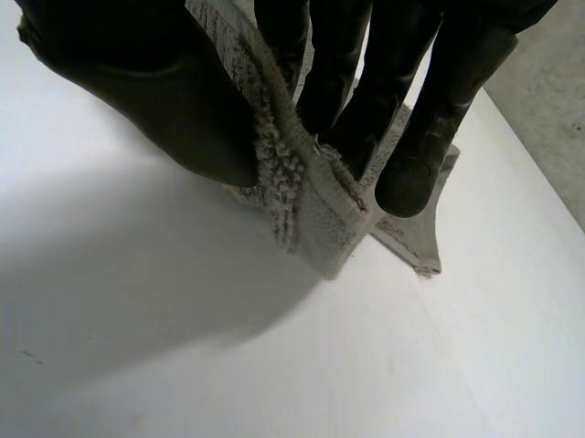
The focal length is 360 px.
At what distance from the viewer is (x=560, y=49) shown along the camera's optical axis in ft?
1.925

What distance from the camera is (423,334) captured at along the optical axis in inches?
9.04

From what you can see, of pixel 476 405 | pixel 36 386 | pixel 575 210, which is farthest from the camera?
pixel 575 210

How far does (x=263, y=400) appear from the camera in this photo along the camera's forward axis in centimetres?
15.1

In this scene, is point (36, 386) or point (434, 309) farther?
point (434, 309)

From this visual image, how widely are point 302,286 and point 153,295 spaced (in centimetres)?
7.5

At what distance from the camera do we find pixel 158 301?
14.6 cm

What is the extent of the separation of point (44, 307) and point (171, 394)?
0.179ft

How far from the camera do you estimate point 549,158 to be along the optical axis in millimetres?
619

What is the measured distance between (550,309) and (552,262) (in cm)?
10.0

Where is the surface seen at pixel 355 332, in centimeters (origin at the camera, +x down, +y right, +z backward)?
(6.3, 3.6, -19.5)

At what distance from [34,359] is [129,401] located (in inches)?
1.34

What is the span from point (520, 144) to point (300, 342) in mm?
644

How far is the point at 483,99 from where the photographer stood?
64.1 centimetres

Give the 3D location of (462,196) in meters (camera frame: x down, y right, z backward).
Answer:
(-0.020, 0.181, -0.376)

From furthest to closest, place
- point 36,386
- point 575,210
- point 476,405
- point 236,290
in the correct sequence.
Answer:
point 575,210
point 476,405
point 236,290
point 36,386

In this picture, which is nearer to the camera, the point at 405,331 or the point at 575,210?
the point at 405,331

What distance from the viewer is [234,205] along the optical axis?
0.183m

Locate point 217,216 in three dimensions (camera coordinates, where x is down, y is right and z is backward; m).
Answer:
(0.000, -0.035, -0.177)

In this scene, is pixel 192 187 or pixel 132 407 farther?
pixel 192 187

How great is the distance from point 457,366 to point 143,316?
0.664 feet

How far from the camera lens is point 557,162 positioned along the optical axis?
61.3 cm

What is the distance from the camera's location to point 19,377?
0.372 feet
